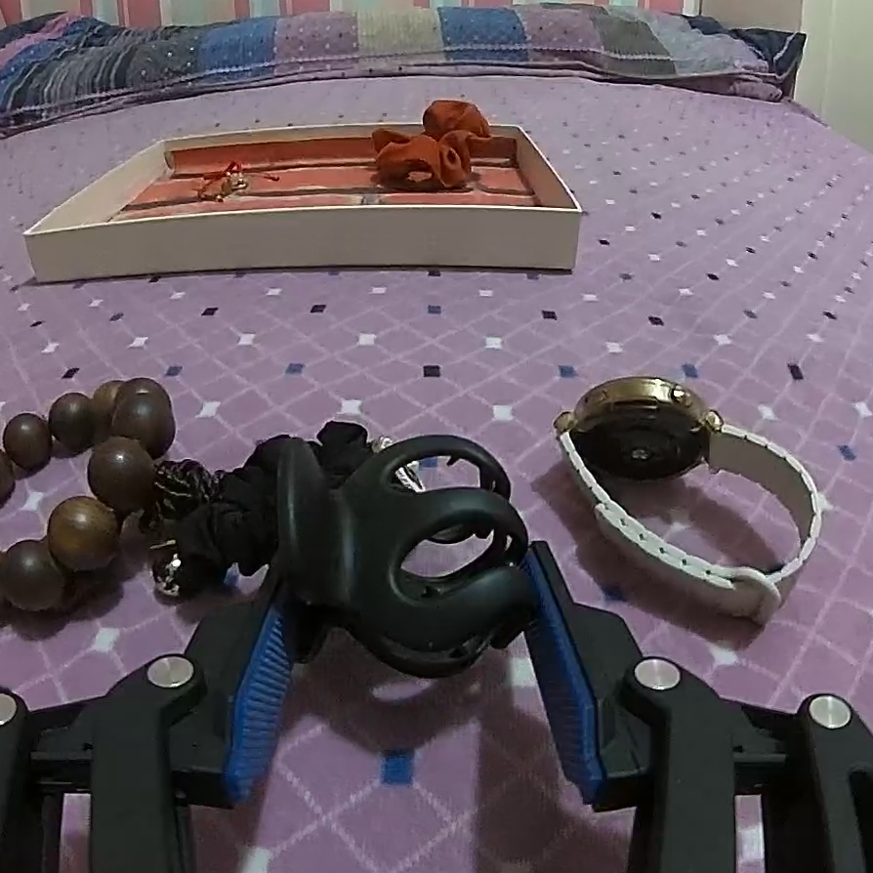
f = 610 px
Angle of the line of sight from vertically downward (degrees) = 49
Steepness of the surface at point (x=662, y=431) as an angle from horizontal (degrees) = 88
